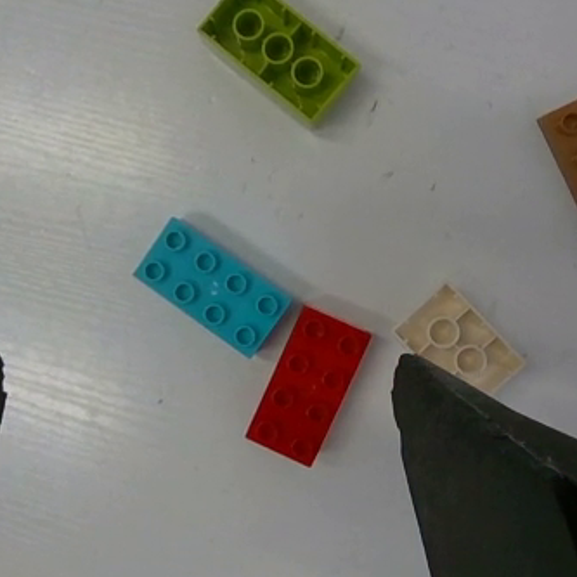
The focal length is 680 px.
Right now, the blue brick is six inches from the gripper tips.
